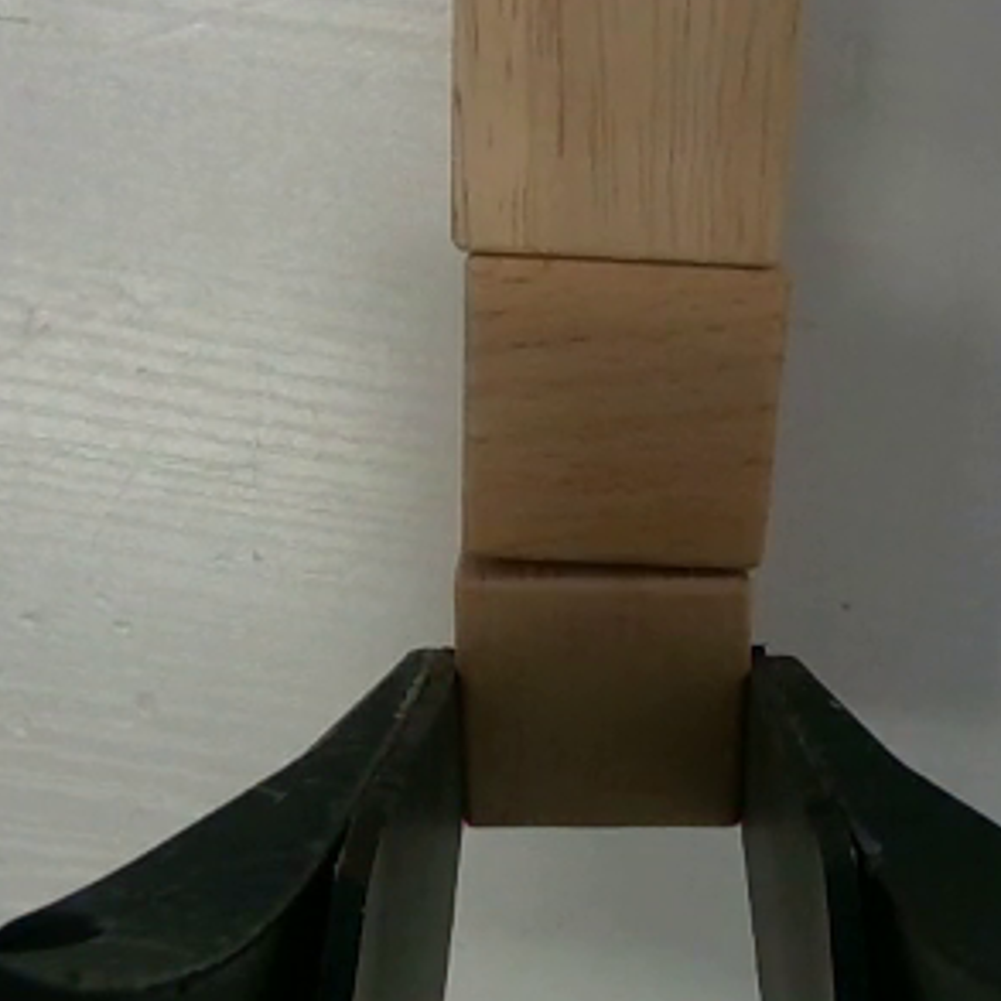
Input: If a loop walks image rows from top to bottom, which of the tan-brown wooden cube at <623, 380> or the tan block at <623, 39> does it hit first?
Output: the tan block
Input: Turn the image a quarter turn anticlockwise: which of the tan-brown wooden cube at <623, 380> or the tan block at <623, 39> is then nearer the left-hand edge?
Output: the tan block
